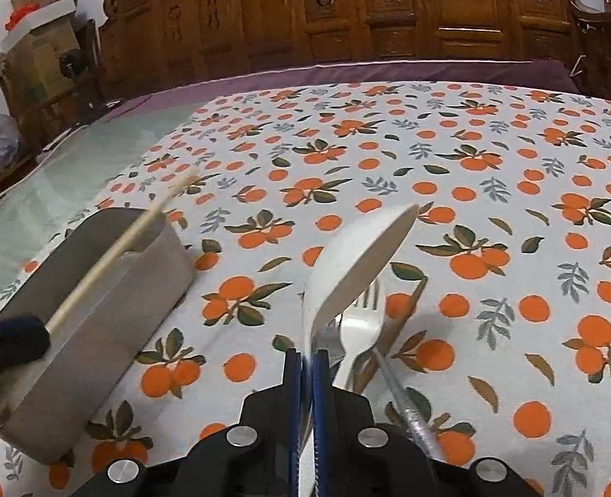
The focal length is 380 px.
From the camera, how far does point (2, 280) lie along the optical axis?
40.3 cm

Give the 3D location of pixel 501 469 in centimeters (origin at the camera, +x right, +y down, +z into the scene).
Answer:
(4.1, 4.5, 6.1)

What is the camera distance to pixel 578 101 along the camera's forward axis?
412 mm

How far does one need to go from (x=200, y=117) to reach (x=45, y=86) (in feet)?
5.020

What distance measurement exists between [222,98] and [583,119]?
61.7 centimetres

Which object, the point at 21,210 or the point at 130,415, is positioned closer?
the point at 130,415

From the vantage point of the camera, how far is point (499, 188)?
0.296 m

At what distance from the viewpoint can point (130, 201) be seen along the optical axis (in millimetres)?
442

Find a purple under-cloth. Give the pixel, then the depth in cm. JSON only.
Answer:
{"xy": [431, 72], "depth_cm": 90.5}

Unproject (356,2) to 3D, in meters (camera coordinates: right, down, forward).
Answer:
(0.165, -0.808, 1.047)

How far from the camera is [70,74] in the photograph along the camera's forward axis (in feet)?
4.722

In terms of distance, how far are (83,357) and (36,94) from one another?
2007 millimetres

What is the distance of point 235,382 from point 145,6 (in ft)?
6.016

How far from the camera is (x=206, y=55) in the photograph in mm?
1389

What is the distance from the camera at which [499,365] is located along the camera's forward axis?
7.14 inches

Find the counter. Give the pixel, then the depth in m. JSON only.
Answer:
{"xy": [584, 197], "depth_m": 0.263}

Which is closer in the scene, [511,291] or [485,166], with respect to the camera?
[511,291]

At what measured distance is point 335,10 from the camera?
1090 mm

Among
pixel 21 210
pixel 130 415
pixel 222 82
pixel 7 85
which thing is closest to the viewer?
pixel 130 415
